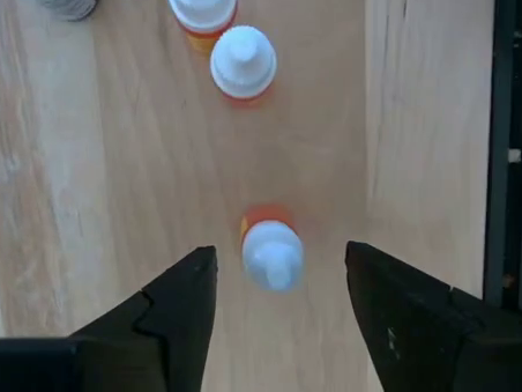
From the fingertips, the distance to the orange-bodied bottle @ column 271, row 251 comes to 1.2 centimeters.
